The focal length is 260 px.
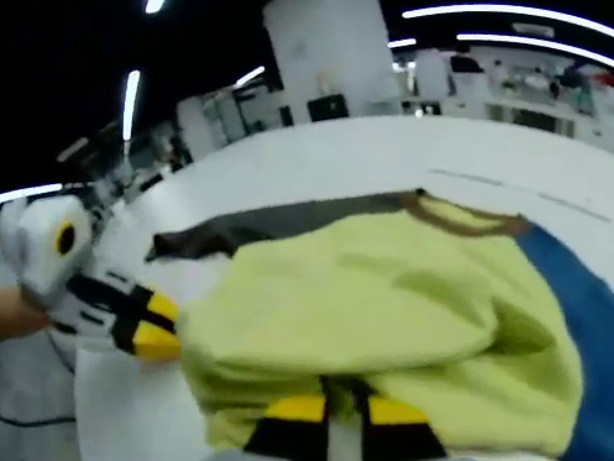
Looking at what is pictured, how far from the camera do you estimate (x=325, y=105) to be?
8.073 feet

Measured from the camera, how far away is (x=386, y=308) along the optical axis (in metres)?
0.12

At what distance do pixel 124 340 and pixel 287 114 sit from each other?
3.42 metres

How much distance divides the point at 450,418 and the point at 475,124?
34.31 inches

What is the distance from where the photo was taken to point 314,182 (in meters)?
0.44

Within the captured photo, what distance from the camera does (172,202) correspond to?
28.50 inches

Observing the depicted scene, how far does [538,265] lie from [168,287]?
387mm

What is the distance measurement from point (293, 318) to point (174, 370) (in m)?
0.13

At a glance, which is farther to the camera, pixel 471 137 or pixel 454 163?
pixel 471 137

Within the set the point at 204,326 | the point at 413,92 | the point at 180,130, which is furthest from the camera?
the point at 180,130

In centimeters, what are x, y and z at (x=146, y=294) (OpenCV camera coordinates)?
(-14.2, 4.9, 19.0)

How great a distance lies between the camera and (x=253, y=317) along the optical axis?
13.2 centimetres

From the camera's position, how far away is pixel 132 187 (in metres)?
4.10

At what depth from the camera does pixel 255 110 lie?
5335 mm

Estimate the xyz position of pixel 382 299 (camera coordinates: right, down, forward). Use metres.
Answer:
(0.041, 0.037, 0.132)

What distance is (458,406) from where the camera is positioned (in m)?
0.09

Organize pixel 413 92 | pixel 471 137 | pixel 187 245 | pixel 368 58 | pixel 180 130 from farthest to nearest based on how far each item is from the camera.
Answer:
1. pixel 180 130
2. pixel 368 58
3. pixel 413 92
4. pixel 471 137
5. pixel 187 245

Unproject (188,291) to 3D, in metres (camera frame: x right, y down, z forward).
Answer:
(-0.135, 0.062, 0.264)

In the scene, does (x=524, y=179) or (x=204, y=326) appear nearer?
(x=204, y=326)

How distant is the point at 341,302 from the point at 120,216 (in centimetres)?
126.9

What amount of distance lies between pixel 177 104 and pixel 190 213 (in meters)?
5.78

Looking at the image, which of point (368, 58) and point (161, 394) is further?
point (368, 58)

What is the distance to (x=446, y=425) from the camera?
8.2 centimetres
